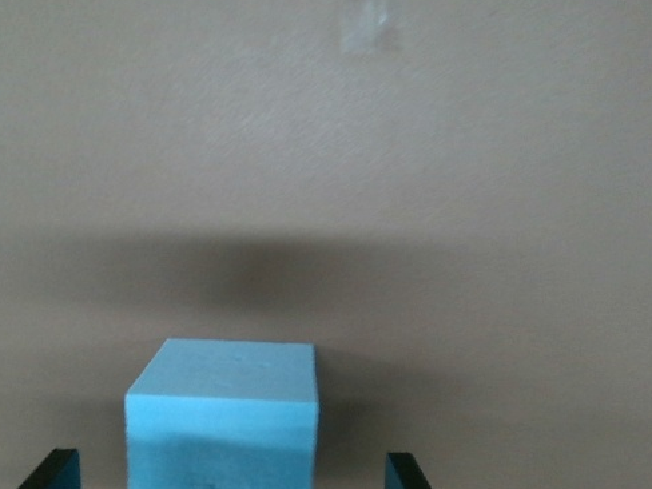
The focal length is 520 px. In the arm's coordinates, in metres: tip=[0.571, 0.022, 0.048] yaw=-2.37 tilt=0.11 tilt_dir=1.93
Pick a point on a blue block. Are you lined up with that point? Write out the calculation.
Blue block: pixel (225, 468)
Where the gripper would land: (234, 462)
Gap right in the picture ≈ -0.002 m
Gap up in the picture ≈ 0.002 m
Picture right, in the arm's axes = (cos(yaw), sin(yaw)) = (cos(-2.37), sin(-2.37)) = (-0.717, -0.697)
Picture up, in the arm's axes = (-sin(yaw), cos(yaw)) = (0.697, -0.717)
Move = gap right × picture right + gap up × picture up = -0.002 × (-0.717, -0.697) + 0.002 × (0.697, -0.717) = (0.003, 0.000) m
New position = tip + move = (0.571, 0.022) + (0.003, 0.000) = (0.574, 0.022) m
Length of the move = √(0.003² + 0.000²) = 0.003 m
Lined up (within 0.02 m)? 0.003 < 0.02, so yes
